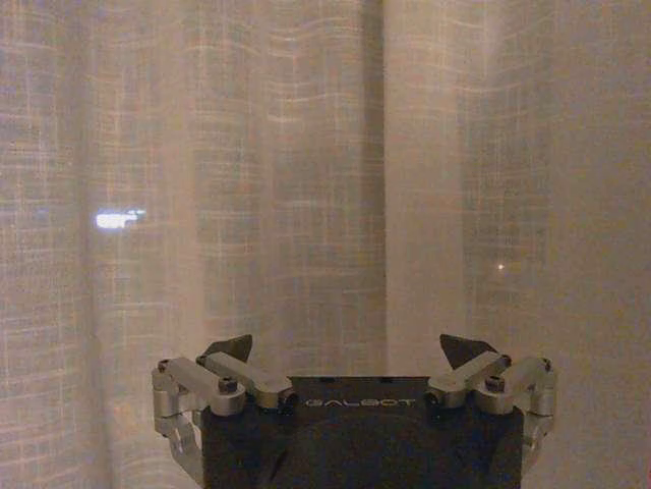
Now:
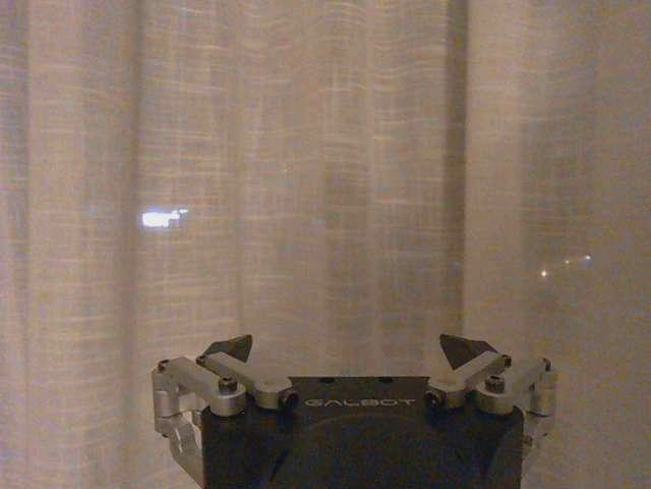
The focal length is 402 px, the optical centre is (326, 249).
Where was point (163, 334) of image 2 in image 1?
out of view
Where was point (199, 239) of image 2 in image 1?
[16, 262]
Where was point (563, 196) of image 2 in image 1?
[510, 194]
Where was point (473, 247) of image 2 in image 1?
[396, 264]
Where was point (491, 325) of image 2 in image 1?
[422, 368]
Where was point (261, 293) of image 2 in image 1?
[127, 329]
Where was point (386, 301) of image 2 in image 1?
[290, 334]
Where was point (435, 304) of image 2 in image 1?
[356, 335]
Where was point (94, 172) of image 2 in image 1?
out of view
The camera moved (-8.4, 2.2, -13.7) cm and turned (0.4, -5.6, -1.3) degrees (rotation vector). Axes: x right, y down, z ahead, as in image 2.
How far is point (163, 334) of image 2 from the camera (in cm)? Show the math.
Same point in image 1: out of view, so can't triangulate
Estimated depth ≈ 52.1 cm
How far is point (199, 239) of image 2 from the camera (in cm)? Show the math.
Same point in image 1: (16, 262)
Lens distortion: small
With the camera's turn undone = (16, 262) rotated by (-0.4, 5.6, 1.3) degrees = (74, 258)
Parallax in x = 74 − 199 = -125 px
Pixels from centre = 74 − 326 = -252 px
Depth = (focal length × move right − pixels from centre × move ahead) ÷ parallax = (402 × (-8.4) − (-252) × (-13.7)) ÷ (-125) = (-3376.8 − 3452.4) ÷ (-125) = -6829.2 ÷ (-125) = 54.6 cm
